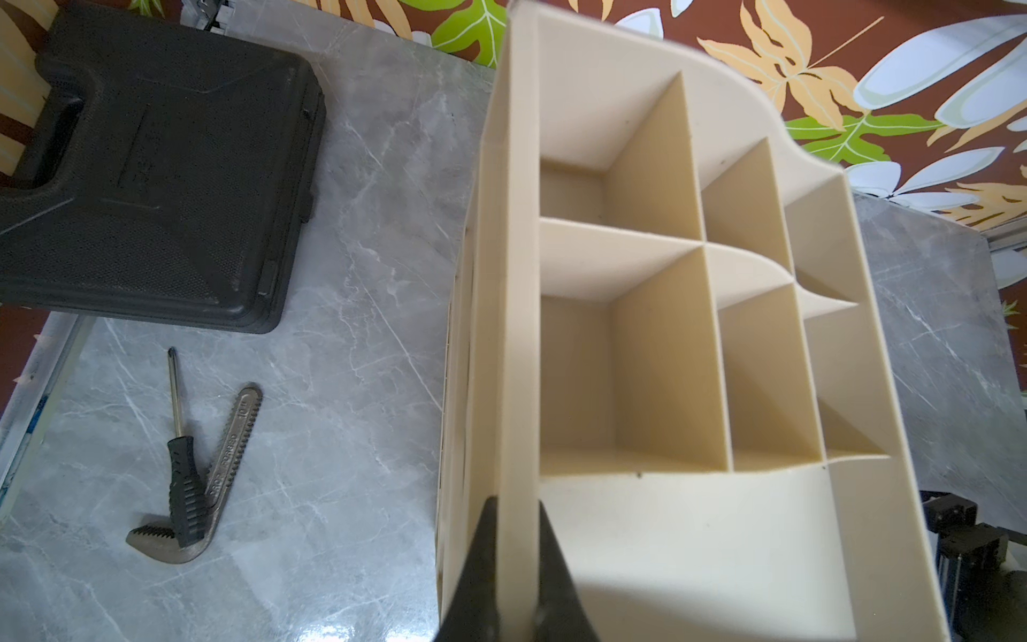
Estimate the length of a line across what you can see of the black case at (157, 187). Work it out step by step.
Real span: about 22.9 cm
Edges: (125, 317), (197, 30)
Apparent span = sqrt((197 - 125)^2 + (317 - 30)^2) = 296 px
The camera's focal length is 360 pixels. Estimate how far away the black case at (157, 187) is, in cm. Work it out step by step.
Distance from the camera = focal length * real span / apparent span = 360 * 22.9 / 296 = 27.9 cm
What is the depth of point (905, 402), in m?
0.47
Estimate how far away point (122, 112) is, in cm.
27.5
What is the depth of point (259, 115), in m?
0.30
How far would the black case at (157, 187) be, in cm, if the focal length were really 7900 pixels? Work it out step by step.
Distance from the camera = focal length * real span / apparent span = 7900 * 22.9 / 296 = 611.2 cm
